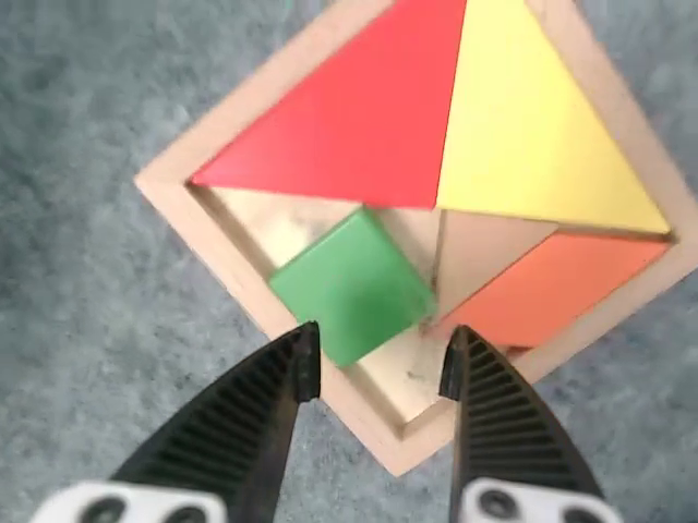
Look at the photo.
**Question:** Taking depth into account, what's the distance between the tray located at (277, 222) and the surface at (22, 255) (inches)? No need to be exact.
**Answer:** ~3 inches

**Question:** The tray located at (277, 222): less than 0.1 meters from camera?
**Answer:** No

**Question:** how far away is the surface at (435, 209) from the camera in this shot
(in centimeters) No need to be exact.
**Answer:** It's about 15 centimeters away.

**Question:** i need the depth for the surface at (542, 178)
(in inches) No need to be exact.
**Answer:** It's 5 inches away.

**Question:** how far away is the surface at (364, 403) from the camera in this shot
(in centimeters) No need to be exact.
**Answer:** The camera is 15 centimeters from the surface at (364, 403).

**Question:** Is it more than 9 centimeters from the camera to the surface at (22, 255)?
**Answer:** Yes

